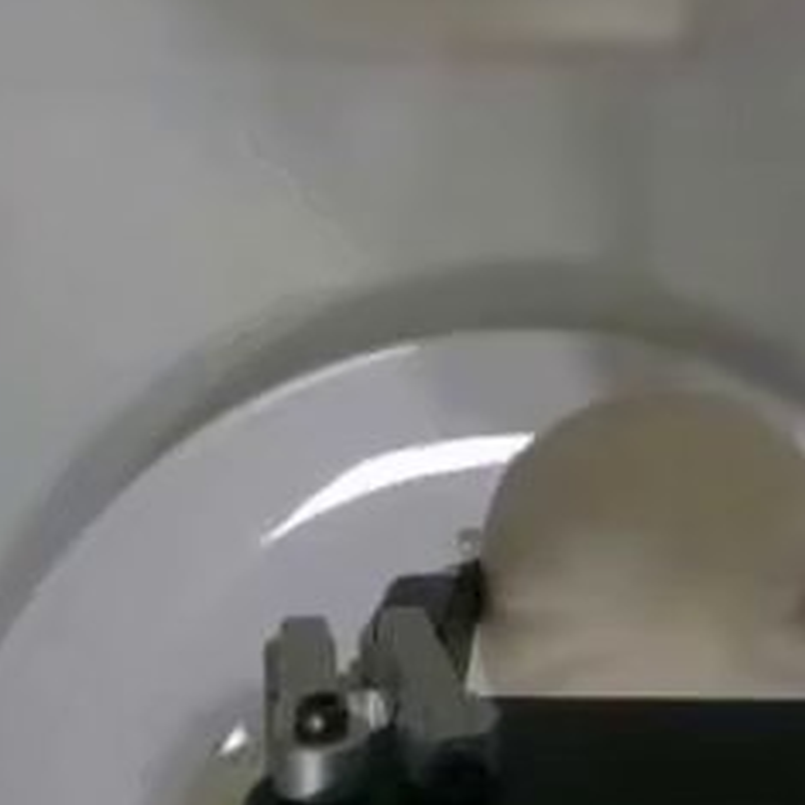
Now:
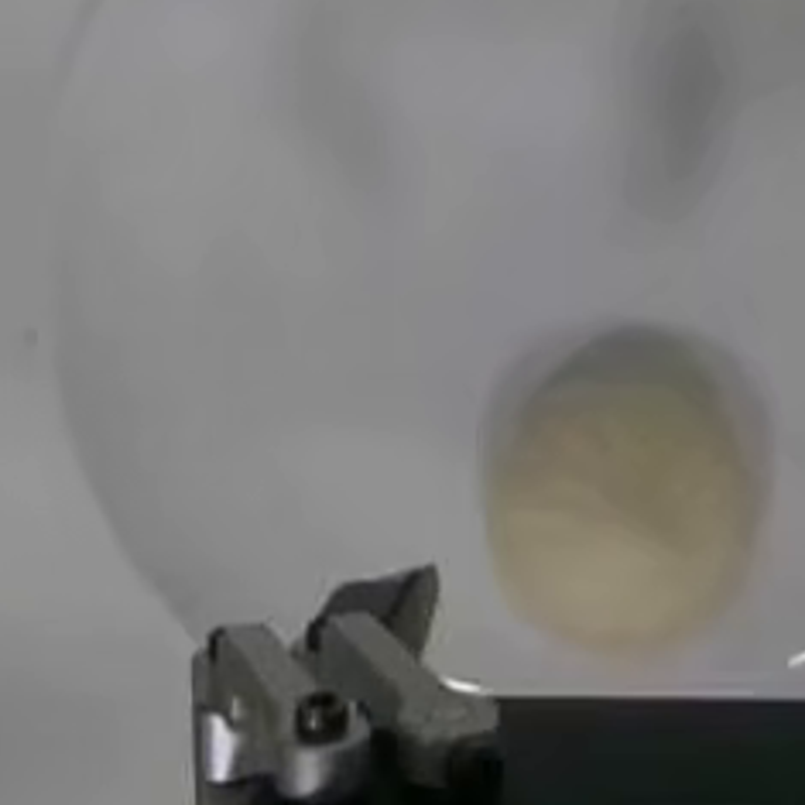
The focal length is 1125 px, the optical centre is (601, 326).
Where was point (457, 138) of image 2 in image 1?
hidden
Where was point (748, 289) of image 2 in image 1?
out of view
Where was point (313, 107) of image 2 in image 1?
[196, 757]
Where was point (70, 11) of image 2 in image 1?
out of view
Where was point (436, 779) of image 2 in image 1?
on the gripper
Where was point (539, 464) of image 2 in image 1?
out of view
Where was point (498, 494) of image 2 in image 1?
out of view
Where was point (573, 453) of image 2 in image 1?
out of view
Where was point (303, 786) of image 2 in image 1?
on the gripper
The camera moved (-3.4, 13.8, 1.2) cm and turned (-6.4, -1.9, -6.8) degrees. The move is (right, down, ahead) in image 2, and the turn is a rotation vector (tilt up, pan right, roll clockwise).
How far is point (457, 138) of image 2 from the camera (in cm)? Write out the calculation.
Same point in image 1: hidden, so can't triangulate
Depth: about 33.6 cm
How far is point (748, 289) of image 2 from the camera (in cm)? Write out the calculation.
Same point in image 1: out of view, so can't triangulate
Depth: about 34.8 cm
